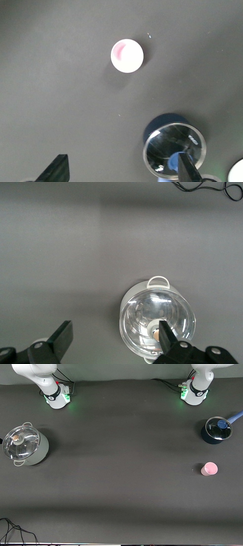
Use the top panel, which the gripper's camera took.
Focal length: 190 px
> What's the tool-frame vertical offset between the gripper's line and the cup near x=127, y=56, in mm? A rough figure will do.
up: 130
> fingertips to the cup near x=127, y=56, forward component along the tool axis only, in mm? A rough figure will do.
341
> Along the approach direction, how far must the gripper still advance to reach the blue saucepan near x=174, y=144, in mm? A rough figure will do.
346
